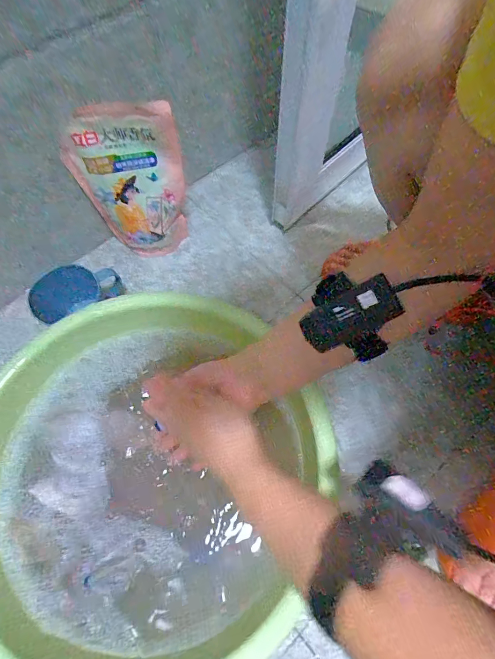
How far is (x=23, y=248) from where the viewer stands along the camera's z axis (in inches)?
19.84

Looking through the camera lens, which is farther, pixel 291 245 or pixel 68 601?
pixel 291 245

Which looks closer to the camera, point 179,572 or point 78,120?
point 179,572

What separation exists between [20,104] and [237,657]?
0.554 m

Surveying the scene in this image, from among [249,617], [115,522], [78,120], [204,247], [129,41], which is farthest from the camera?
[204,247]

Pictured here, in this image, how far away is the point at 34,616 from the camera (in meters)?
0.326

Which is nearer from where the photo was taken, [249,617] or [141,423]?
[249,617]

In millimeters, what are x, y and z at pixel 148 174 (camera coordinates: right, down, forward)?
(-131, -205, 476)

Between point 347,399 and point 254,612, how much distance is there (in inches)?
10.28

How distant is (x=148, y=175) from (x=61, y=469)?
372 mm

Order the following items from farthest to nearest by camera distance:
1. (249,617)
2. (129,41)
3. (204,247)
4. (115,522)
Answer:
(204,247) > (115,522) > (249,617) > (129,41)

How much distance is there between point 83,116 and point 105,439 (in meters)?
0.359

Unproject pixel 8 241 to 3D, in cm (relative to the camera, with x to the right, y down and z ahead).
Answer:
(-32.7, -12.1, 49.3)

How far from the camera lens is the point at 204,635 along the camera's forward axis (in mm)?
321

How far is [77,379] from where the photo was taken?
41.5cm

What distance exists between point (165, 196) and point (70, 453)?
0.351m

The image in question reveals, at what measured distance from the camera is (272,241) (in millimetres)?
595

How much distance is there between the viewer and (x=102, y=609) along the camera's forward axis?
32.8 centimetres

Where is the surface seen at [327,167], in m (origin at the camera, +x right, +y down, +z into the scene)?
(0.124, -0.251, 0.559)

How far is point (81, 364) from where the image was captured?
0.419m

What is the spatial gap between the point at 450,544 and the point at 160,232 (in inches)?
19.79

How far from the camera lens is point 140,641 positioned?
1.044 ft

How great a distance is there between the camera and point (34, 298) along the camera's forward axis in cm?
51.8
